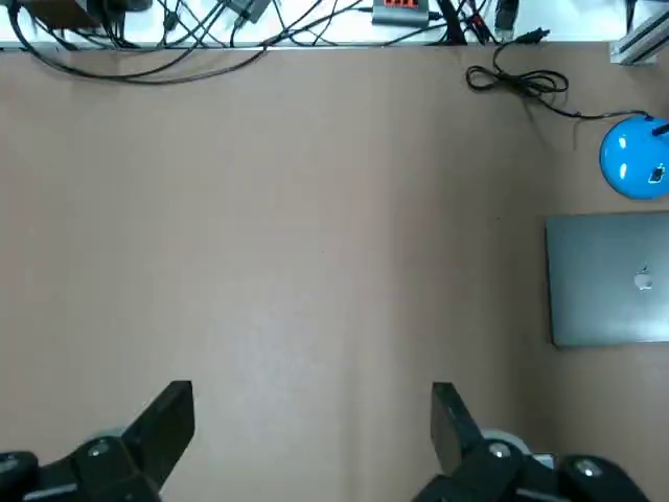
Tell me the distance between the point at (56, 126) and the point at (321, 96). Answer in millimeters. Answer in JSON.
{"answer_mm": 457}
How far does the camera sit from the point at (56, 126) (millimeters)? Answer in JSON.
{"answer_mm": 690}
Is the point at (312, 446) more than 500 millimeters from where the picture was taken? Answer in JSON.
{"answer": true}
